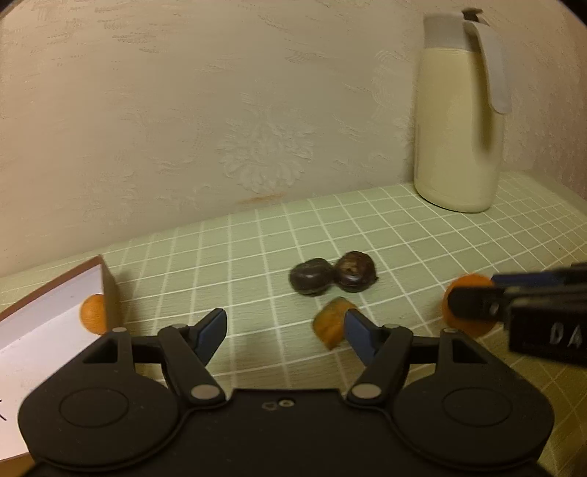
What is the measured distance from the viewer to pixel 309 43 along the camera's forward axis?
28.6 centimetres

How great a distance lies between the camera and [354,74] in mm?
319

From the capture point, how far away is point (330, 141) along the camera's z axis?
37.0 centimetres

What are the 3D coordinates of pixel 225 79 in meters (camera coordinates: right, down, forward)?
(-0.083, -0.217, 0.297)

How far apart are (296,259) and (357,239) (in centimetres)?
7.2

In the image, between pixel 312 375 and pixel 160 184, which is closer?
pixel 312 375

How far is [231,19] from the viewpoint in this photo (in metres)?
0.251

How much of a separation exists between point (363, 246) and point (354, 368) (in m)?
0.144

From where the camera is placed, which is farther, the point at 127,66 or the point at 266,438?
the point at 127,66

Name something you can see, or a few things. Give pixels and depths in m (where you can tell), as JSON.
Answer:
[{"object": "box", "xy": [55, 312]}, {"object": "green checked table", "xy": [403, 235], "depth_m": 0.289}]

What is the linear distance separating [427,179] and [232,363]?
0.324 m

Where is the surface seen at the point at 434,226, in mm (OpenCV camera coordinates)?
(175, -25, 296)

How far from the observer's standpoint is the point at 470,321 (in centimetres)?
12.7

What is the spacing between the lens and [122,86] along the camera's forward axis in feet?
0.873

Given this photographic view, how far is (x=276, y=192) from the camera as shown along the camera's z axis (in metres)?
0.398

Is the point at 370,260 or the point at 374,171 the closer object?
the point at 370,260

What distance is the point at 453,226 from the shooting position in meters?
0.291

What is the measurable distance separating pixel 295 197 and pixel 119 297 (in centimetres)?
28.2
